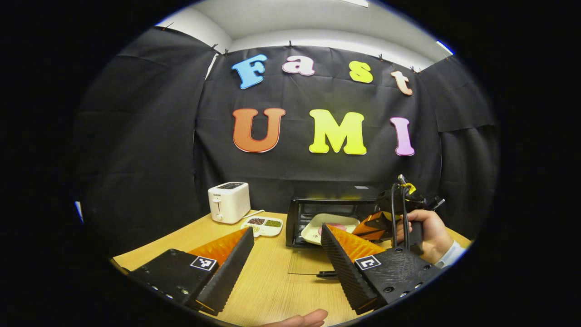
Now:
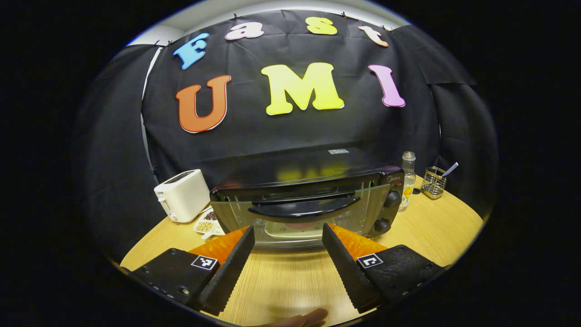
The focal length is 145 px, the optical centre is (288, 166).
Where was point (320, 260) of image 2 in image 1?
hidden
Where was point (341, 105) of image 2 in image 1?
[364, 152]
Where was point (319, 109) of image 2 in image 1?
[348, 153]
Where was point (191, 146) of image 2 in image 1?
[239, 162]
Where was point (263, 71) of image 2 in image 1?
[311, 113]
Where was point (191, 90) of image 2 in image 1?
[249, 112]
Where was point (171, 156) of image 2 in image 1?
[217, 166]
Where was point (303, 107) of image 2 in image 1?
[336, 150]
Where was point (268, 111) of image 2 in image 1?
[310, 149]
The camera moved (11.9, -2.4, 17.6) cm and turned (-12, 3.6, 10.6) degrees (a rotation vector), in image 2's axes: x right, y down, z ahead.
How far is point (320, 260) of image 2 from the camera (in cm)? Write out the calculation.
Match in image 1: hidden, so can't triangulate
Depth by eye ≈ 23.1 cm
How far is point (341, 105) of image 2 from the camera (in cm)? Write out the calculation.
Match in image 1: (364, 152)
Lens distortion: too large to triangulate
Depth by eye ≈ 54.1 cm
